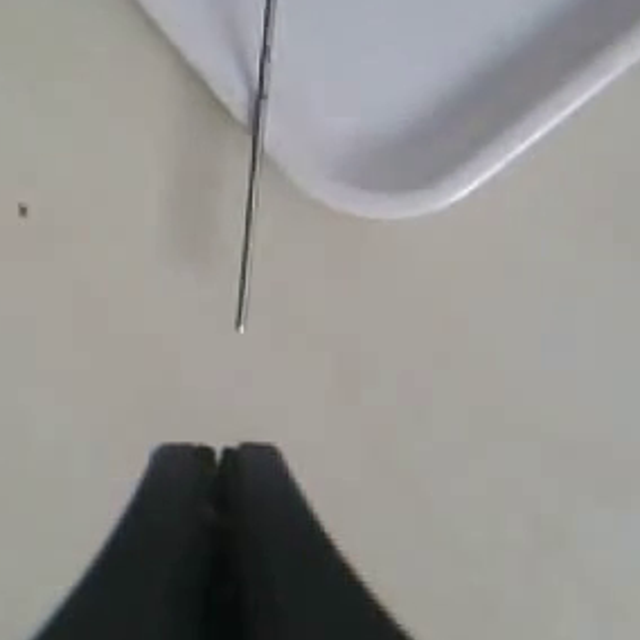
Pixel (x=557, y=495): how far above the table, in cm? 0.0 cm
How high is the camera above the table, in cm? 27.1 cm
